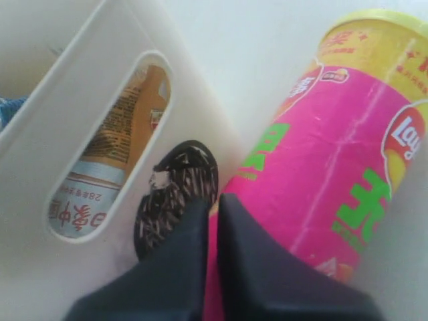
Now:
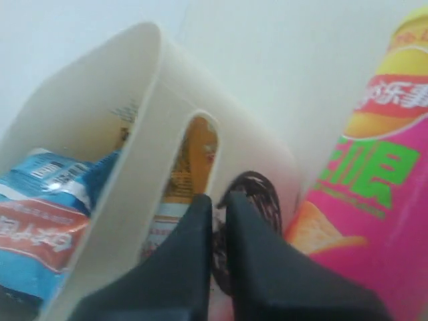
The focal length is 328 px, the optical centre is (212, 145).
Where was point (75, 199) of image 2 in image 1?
out of view
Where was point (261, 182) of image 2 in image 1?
[206, 156]
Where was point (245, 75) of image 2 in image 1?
[209, 51]
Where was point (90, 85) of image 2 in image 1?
[32, 11]
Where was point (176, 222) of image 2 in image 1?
[100, 184]
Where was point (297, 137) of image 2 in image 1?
[249, 123]
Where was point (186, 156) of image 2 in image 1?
[128, 116]
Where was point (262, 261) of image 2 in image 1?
on the gripper
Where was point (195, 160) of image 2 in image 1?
[137, 122]
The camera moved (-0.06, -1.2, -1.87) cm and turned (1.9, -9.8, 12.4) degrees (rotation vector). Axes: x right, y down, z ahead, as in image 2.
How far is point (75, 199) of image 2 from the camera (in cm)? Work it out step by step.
In image 1: out of view, so can't triangulate
Estimated depth ≈ 20.5 cm
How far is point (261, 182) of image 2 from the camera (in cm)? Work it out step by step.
In image 1: (206, 156)
Lens distortion: small
Without the rotation = (206, 156) rotated by (-1.9, 9.8, -12.4) degrees = (266, 162)
Parallax in y = 162 − 182 = -20 px
Pixels from centre = 162 − 145 = 17 px
Depth = (focal length × move down − pixels from centre × move ahead) / parallax = (328 × (-1.2) − 17 × (-1.87)) / (-20) = (-393.6 − (-31.79)) / (-20) = -361.81 / (-20) = 18.1 cm
